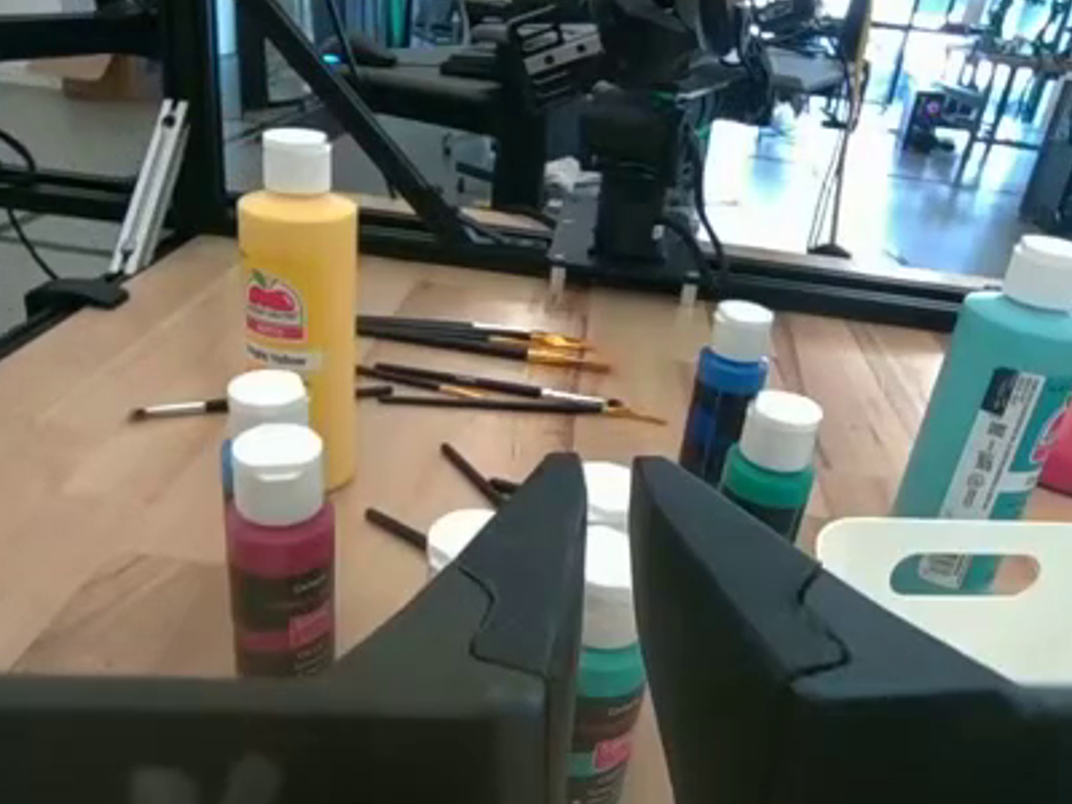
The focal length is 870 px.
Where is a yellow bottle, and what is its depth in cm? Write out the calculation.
Position in the image: (296, 215)
Opposite edges: (245, 308), (355, 308)
Size in the image = 355 - 245 = 110 px
Actual size ≈ 4.6 cm
Depth = focal length × actual size / size in the image = 870 × 4.6 / 110 = 36.4 cm
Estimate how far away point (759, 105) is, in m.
0.82
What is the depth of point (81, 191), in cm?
74.0
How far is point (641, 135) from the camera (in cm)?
65.6
